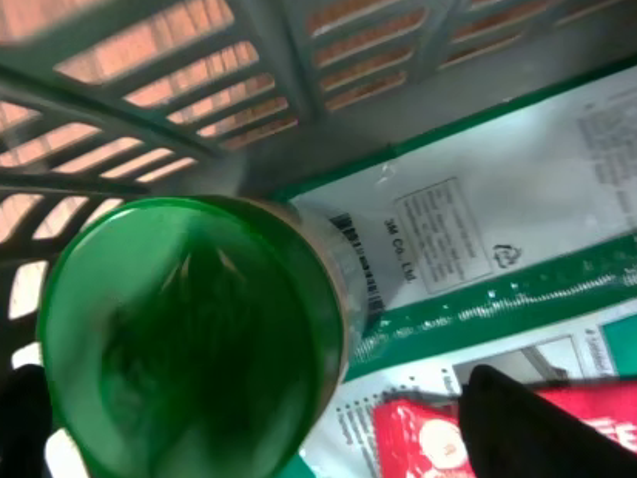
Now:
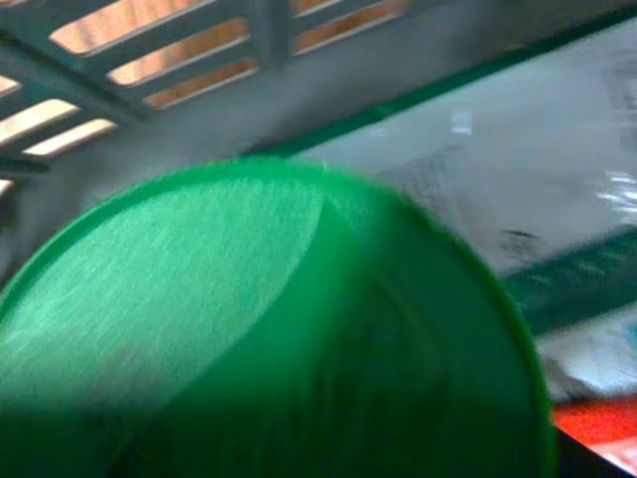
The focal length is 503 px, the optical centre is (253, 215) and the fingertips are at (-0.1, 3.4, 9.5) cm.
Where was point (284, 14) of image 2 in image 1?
[315, 91]
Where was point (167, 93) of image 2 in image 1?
[235, 139]
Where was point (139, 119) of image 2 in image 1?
[213, 157]
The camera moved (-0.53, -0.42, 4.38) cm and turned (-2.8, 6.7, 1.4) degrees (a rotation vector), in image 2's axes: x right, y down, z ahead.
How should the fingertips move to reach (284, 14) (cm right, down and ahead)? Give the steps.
In image 1: (315, 91)
Lens distortion: small
Corrected for the turn = (315, 91) rotated by (2.8, -6.7, -1.4) degrees = (253, 65)
Parallax in y = 65 - 14 = 51 px
Pixels from centre = 65 - 215 = -150 px
Depth = (focal length * move down - pixels from centre * move ahead) / parallax = (503 * (-0.42) - (-150) * 4.38) / 51 = (-211.26 - (-657)) / 51 = 445.74 / 51 = 8.7 cm
Right of the camera = (x - centre x) * depth / focal length = (284 - 253) * 8.7 / 503 = 0.5 cm
Down from the camera = (y - centre y) * depth / focal length = (14 - 215) * 8.7 / 503 = -3.5 cm
From the fingertips = (right, down, depth) - fingertips = (0.5, -3.5, 8.7) - (-0.1, 3.4, 9.5) = (0.6, -6.9, -0.8) cm
Between the fingers? no
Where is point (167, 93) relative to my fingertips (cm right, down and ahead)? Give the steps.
In image 1: (235, 139)
Lens distortion: small
Corrected for the turn = (235, 139) rotated by (2.8, -6.7, -1.4) degrees = (173, 114)
Parallax in y = 114 - 93 = 21 px
Pixels from centre = 114 - 215 = -101 px
Depth = (focal length * move down - pixels from centre * move ahead) / parallax = (503 * (-0.42) - (-101) * 4.38) / 21 = (-211.26 - (-442.38)) / 21 = 231.12 / 21 = 11.0 cm
Right of the camera = (x - centre x) * depth / focal length = (167 - 253) * 11.0 / 503 = -1.9 cm
Down from the camera = (y - centre y) * depth / focal length = (93 - 215) * 11.0 / 503 = -2.7 cm
From the fingertips = (right, down, depth) - fingertips = (-1.9, -2.7, 11.0) - (-0.1, 3.4, 9.5) = (-1.8, -6.1, 1.5) cm
Between the fingers? no
